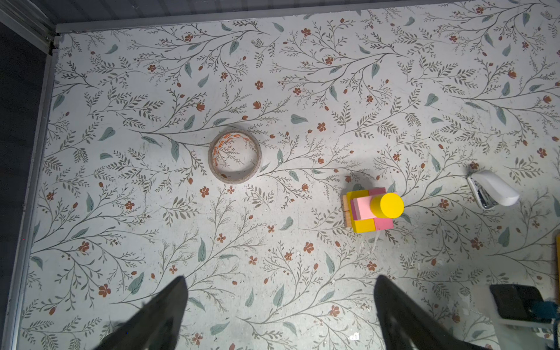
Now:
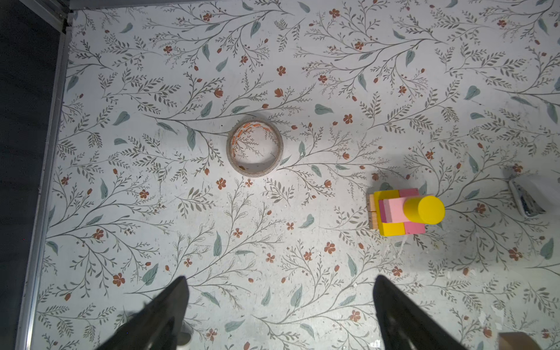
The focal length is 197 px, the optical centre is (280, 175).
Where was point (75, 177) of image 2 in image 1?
[61, 192]
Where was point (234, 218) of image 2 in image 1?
[218, 224]
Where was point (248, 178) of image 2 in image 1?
[230, 186]
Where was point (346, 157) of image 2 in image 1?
[321, 161]
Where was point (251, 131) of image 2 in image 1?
[232, 141]
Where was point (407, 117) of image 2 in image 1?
[375, 123]
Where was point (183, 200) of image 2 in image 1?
[168, 209]
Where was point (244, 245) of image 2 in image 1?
[227, 249]
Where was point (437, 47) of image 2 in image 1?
[398, 60]
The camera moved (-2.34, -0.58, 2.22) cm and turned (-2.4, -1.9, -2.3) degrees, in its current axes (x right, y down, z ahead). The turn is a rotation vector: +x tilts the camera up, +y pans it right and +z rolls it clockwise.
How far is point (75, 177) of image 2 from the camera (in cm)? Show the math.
Match in image 1: (61, 192)
Lens distortion: small
Without the rotation = (61, 192) rotated by (2.4, 1.9, 2.3) degrees = (75, 175)
Parallax in y = 175 - 177 = -2 px, too small to triangulate
Estimated depth ≈ 33.1 cm
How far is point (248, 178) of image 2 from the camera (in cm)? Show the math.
Match in image 1: (230, 186)
Lens distortion: small
Without the rotation = (230, 186) rotated by (2.4, 1.9, 2.3) degrees = (237, 176)
Parallax in x = 237 - 248 = -11 px
Pixels from centre = 237 - 280 = -43 px
Depth = (focal length * move right - pixels from centre * move ahead) / parallax = (197 * (-2.34) - (-43) * 2.22) / (-11) = (-460.98 - (-95.46)) / (-11) = -365.52 / (-11) = 33.2 cm
